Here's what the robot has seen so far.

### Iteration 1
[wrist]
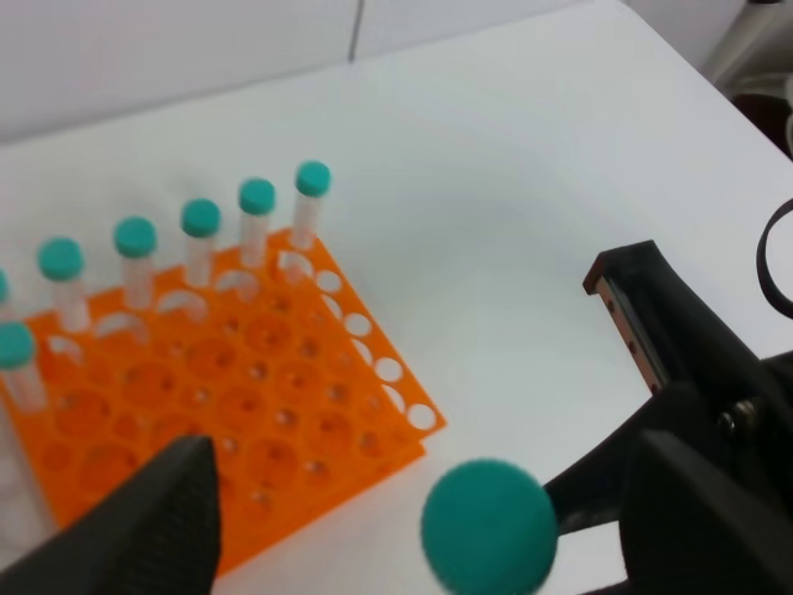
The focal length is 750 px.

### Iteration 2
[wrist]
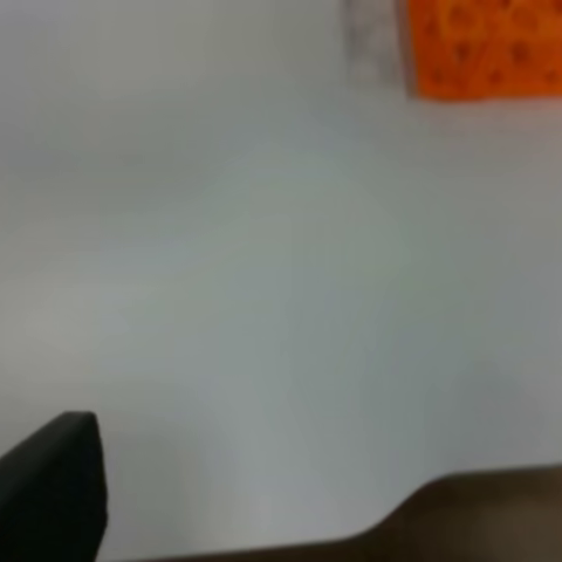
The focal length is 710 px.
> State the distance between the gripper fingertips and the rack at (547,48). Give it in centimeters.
35.2 cm
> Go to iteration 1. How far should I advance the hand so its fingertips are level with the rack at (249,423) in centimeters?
25.5 cm
